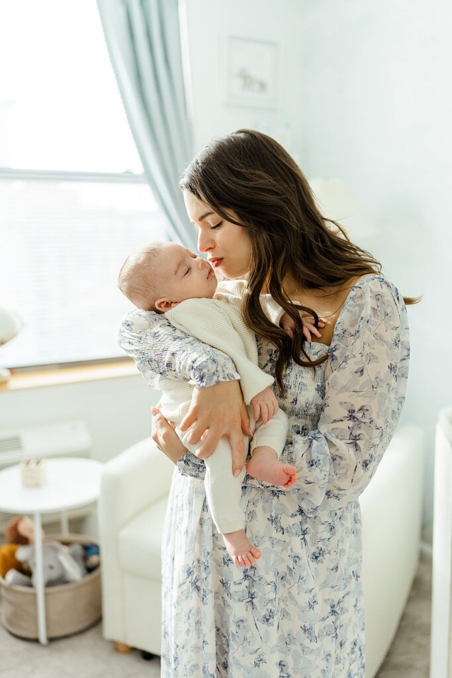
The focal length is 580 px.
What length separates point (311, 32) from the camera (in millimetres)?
3160

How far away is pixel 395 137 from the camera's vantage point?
8.43 feet

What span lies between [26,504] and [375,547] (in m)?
1.19

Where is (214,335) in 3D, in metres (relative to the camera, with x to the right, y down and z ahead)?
(-0.02, -0.01, 1.02)

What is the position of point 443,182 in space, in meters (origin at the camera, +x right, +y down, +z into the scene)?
(0.87, -0.63, 2.33)

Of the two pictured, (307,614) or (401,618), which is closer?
(307,614)

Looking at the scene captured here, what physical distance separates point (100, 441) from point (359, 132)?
1987 millimetres

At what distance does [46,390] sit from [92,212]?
93 centimetres

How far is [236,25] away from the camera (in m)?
3.04

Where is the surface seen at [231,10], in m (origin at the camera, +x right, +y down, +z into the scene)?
(0.03, -1.71, 3.01)

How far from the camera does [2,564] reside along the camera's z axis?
2229 mm

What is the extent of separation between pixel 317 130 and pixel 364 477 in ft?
8.61

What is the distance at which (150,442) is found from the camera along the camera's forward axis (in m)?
2.21

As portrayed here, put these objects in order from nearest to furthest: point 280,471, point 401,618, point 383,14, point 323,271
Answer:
point 280,471 < point 323,271 < point 401,618 < point 383,14

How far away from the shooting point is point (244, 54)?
3076 millimetres

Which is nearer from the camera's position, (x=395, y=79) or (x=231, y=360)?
(x=231, y=360)

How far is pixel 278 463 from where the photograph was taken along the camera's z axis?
36.8 inches

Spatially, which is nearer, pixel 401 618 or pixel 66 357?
pixel 401 618

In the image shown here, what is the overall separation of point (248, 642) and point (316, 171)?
8.86 feet

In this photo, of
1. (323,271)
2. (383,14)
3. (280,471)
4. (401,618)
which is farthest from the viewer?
(383,14)

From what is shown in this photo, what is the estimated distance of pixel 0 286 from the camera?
2777 millimetres

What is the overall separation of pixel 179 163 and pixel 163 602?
223cm

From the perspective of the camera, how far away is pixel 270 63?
3.17 meters
